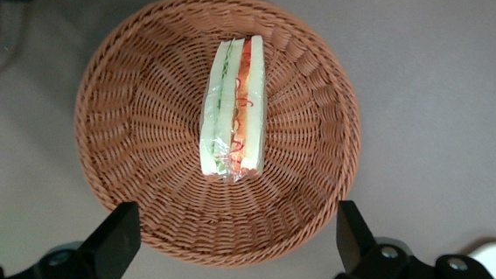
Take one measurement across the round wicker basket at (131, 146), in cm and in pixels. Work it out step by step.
Real span: about 29.1 cm
Edges: (111, 33), (325, 222)
Span in the image = sqrt((325 - 111)^2 + (222 - 33)^2) = 286 px
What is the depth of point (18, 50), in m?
0.389
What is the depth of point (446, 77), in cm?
38.5
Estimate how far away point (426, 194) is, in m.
0.414
